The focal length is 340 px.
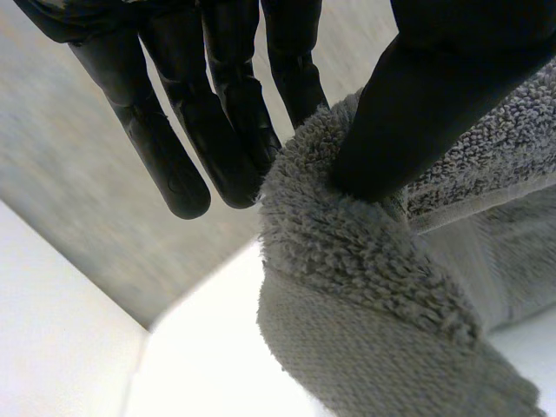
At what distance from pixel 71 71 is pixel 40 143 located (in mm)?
145

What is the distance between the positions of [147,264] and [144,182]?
175 millimetres

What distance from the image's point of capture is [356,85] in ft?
2.45

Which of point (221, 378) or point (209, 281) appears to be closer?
point (221, 378)

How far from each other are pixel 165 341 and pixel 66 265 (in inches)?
9.65

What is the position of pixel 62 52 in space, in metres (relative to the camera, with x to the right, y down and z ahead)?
(-0.386, -0.283, 0.602)

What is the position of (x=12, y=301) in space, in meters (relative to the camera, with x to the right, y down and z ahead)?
(-0.388, 0.131, 0.492)

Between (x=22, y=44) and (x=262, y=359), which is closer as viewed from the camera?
(x=262, y=359)

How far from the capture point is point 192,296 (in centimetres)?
72.6

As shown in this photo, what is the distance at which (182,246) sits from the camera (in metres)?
0.73

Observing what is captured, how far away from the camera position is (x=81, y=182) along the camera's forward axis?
2.155 ft

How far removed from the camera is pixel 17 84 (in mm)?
597

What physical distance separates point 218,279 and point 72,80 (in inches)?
18.31

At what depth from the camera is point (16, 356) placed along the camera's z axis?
43.5 centimetres

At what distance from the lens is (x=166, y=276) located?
2.428ft

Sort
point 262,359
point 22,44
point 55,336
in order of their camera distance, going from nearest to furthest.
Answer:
point 262,359
point 55,336
point 22,44

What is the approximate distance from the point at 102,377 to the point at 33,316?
0.459 feet

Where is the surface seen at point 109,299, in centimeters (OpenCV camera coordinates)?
(-35.0, 18.1, 69.9)

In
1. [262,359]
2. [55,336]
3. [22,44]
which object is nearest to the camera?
[262,359]

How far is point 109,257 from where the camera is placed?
27.64 inches

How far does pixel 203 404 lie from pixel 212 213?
1.305ft

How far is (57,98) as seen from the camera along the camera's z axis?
0.62 m
